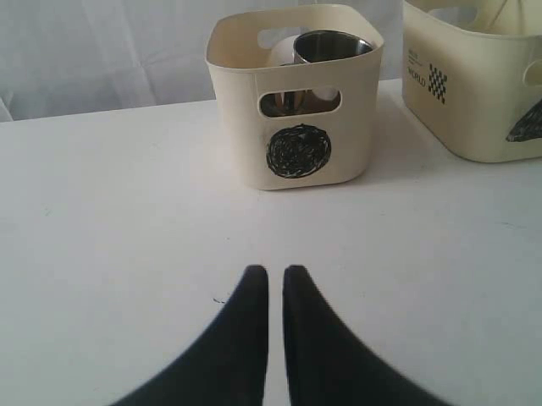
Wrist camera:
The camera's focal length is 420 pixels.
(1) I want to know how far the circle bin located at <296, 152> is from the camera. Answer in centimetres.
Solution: 42.5 centimetres
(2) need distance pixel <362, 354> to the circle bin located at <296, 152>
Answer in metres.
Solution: 0.358 metres
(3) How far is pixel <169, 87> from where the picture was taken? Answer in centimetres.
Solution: 76.0 centimetres
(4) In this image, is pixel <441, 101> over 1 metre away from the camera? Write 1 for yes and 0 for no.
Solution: 0
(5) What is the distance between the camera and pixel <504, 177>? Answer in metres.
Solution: 0.455 metres
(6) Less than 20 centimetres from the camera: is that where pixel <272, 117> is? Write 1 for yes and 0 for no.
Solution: 0
